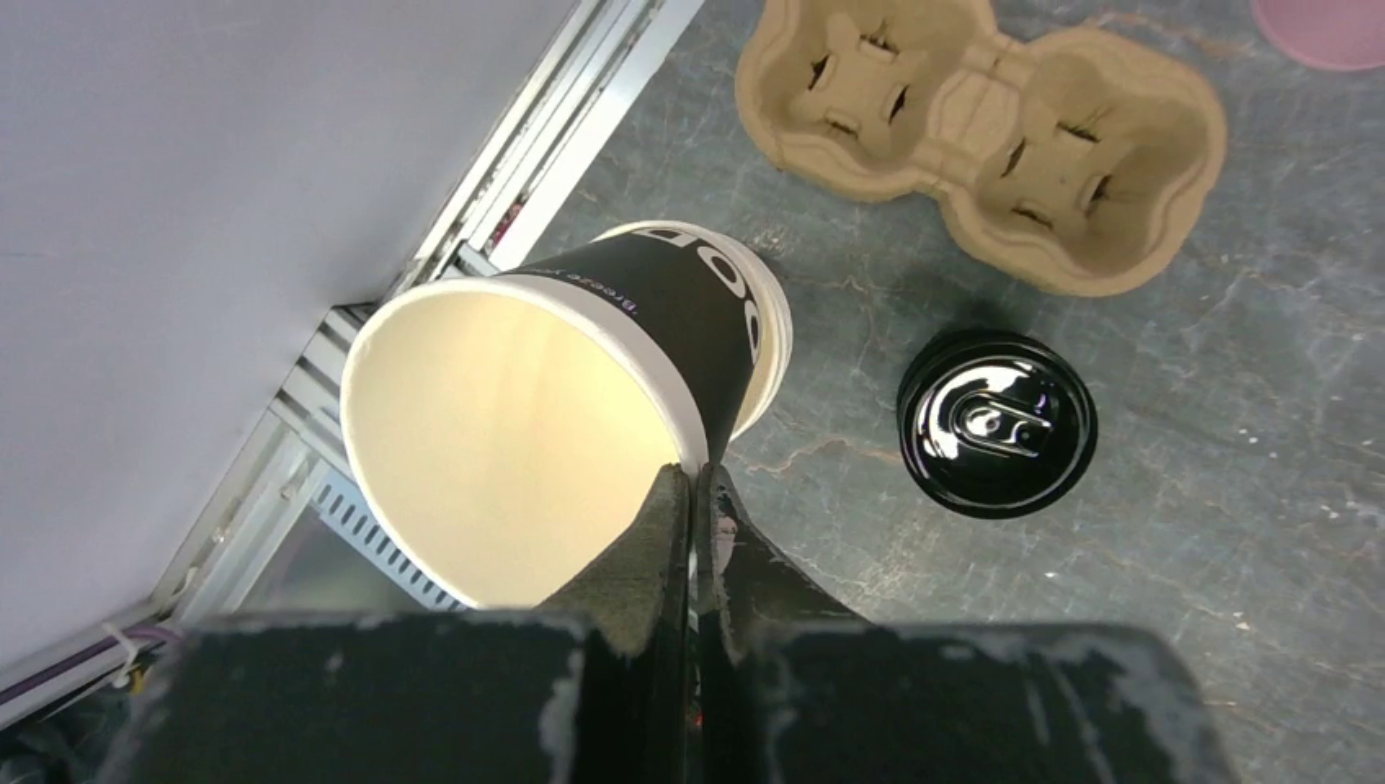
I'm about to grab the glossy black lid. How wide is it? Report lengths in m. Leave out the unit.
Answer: 0.089
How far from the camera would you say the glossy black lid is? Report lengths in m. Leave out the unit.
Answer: 0.345
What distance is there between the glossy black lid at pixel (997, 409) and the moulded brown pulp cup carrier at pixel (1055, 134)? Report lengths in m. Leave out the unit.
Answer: 0.140
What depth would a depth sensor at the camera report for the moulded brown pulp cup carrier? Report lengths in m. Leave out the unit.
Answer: 0.348
